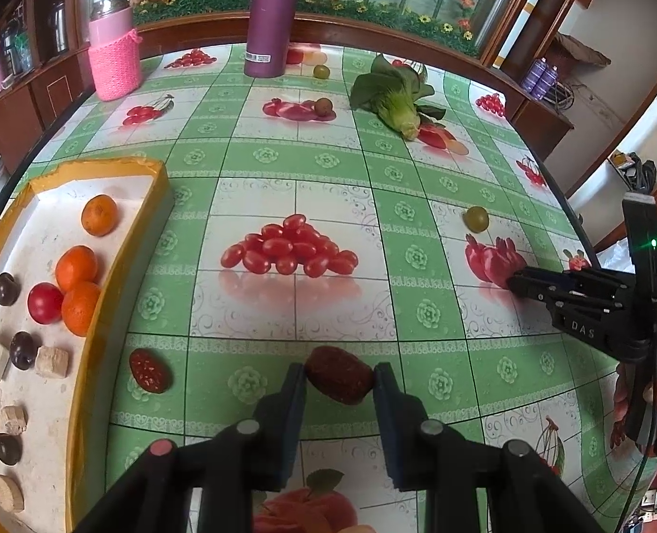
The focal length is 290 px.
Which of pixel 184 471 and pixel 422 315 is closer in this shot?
pixel 184 471

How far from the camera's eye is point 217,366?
15.5 cm

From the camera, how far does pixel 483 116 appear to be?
1.468 ft

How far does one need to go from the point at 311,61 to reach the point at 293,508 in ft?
1.838

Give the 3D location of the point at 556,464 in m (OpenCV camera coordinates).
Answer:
(0.196, 0.163, 0.147)

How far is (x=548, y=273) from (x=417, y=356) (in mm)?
156

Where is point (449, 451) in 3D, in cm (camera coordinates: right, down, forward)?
(3.2, 4.9, 6.2)

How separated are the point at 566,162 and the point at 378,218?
5.313ft

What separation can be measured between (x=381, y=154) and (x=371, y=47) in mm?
1003

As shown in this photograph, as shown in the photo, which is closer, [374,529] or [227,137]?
[374,529]

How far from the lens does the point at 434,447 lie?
65 mm

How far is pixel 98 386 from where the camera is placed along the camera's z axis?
10.7 cm

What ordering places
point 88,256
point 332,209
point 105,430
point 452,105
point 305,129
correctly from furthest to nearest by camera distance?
point 452,105
point 305,129
point 332,209
point 88,256
point 105,430

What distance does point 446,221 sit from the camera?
259mm

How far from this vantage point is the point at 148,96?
0.992ft

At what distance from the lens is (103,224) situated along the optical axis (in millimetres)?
171

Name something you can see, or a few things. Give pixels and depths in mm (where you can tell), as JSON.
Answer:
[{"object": "yellow tray", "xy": [118, 273], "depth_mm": 131}, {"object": "pink knit-covered jar", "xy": [114, 53]}, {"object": "dark red date", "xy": [340, 382], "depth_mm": 108}, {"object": "purple bottle", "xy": [270, 21]}]

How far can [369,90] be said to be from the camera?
1.012 feet
